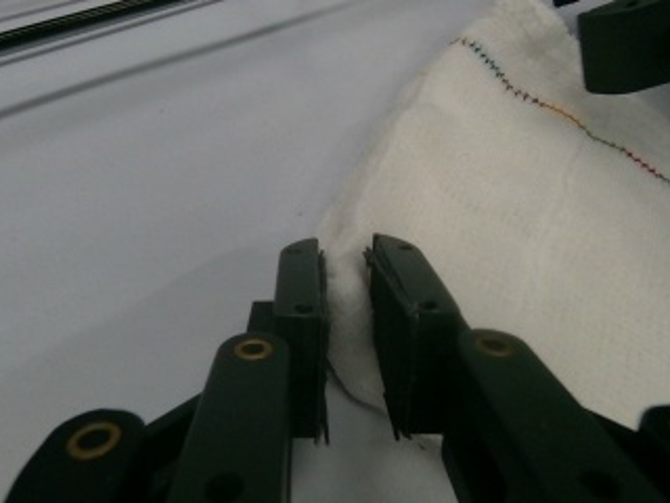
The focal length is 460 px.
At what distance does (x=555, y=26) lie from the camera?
155 mm

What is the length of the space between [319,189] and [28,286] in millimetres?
79

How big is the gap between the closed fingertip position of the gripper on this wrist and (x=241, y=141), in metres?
0.05

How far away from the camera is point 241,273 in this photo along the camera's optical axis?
0.377 feet

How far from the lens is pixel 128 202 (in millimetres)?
117

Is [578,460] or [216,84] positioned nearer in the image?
[578,460]

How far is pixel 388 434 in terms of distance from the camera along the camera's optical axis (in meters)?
0.10

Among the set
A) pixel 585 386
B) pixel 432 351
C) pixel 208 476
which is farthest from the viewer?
pixel 585 386

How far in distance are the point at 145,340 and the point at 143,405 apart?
0.01 m

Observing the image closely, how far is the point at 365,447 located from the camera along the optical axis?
0.10 meters

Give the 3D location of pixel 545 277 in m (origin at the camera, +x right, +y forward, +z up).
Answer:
(0.045, 0.101, -0.006)

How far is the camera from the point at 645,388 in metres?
0.10

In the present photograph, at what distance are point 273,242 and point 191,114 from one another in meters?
0.05

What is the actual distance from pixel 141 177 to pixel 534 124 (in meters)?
0.11

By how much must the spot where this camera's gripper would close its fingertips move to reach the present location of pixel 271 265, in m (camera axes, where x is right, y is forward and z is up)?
(-0.017, 0.004, 0.004)

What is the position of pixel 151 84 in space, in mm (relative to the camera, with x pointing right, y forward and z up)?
(-57, 137, 52)

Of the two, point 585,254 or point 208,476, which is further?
point 585,254

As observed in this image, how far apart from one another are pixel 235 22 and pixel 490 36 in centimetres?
8.6

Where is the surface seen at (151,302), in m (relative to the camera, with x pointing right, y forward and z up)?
(-0.044, 0.106, -0.012)

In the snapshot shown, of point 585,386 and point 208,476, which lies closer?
point 208,476

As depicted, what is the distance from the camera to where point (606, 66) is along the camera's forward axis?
4.92 inches

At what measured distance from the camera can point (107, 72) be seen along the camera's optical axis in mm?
136

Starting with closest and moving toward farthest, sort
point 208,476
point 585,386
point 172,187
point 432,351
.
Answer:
1. point 208,476
2. point 432,351
3. point 585,386
4. point 172,187

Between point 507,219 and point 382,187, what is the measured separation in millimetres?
30

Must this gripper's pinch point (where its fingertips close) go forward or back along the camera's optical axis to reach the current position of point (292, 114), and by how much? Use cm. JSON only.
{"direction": "forward", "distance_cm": 2.9}

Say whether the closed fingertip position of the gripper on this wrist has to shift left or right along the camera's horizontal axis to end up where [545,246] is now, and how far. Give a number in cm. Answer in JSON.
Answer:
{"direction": "right", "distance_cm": 4.6}

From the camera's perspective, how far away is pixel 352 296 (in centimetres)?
8.7
